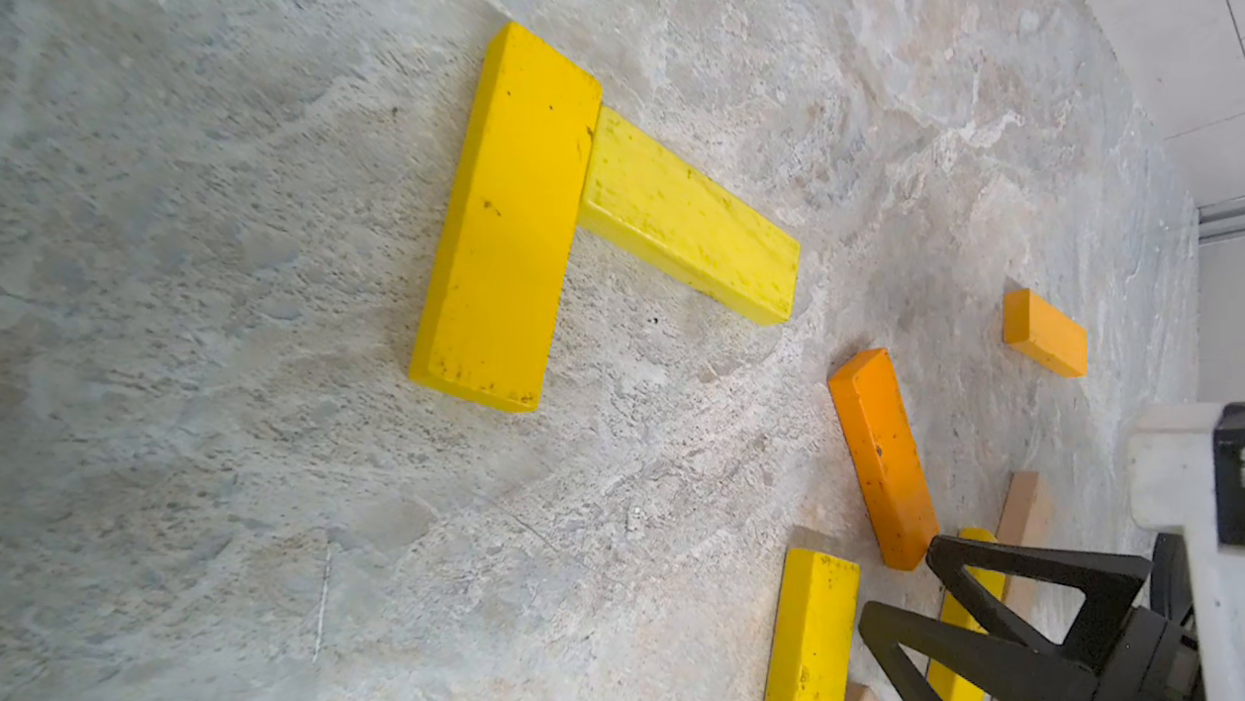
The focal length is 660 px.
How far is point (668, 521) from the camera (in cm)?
20.6
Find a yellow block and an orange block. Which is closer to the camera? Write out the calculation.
Yellow block: at (484, 336), depth ≈ 15.6 cm
Orange block: at (867, 398), depth ≈ 26.0 cm
Comparison: 15.6 < 26.0
Closer to the camera: yellow block
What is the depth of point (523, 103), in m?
0.166
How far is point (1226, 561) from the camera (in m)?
0.175
